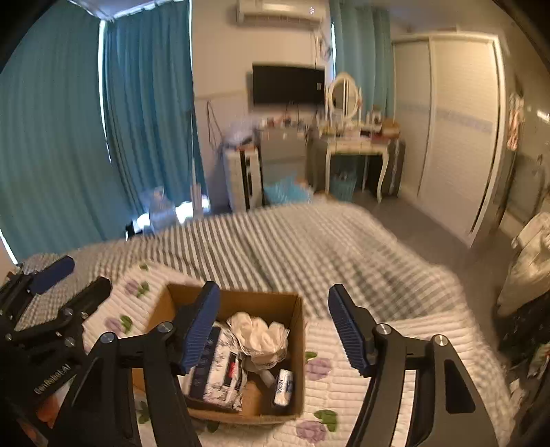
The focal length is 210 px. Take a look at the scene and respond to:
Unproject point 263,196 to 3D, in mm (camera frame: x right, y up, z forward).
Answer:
(-95, 296, 1809)

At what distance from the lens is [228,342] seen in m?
0.256

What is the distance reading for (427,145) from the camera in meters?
1.655

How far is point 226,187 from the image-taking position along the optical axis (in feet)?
6.875

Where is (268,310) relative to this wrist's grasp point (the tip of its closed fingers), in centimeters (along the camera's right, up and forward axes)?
(-1.0, -8.8, 18.9)

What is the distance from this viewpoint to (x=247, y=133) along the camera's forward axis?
1.612 meters

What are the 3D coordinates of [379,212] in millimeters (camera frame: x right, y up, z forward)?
(1038, 180, 1910)

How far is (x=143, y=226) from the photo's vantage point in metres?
1.745

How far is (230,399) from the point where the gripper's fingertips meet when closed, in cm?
19.5

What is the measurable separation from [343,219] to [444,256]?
140.3 centimetres

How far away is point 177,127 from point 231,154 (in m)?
0.712

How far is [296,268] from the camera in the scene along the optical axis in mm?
459

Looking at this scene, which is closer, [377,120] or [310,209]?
[310,209]

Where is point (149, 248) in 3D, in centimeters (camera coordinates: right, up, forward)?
(-33.4, -4.8, 49.6)

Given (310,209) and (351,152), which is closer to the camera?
(310,209)

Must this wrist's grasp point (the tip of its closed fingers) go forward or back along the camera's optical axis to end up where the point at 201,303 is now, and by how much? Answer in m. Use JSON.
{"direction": "back", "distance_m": 0.037}

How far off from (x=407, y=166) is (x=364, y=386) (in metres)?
2.495

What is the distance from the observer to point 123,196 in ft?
5.677

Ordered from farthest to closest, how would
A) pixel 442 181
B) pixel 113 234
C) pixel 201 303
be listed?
pixel 442 181
pixel 113 234
pixel 201 303

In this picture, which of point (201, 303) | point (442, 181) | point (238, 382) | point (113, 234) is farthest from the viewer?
point (442, 181)

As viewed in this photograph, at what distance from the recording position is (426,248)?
142.2 centimetres

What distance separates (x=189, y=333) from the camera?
73 millimetres

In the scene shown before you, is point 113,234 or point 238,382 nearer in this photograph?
point 238,382

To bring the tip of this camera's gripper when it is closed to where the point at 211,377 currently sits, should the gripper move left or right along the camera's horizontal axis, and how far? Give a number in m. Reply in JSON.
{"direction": "left", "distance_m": 0.078}

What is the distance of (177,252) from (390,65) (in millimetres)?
2815

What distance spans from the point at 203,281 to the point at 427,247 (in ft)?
5.724

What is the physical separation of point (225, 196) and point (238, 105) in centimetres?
93.0
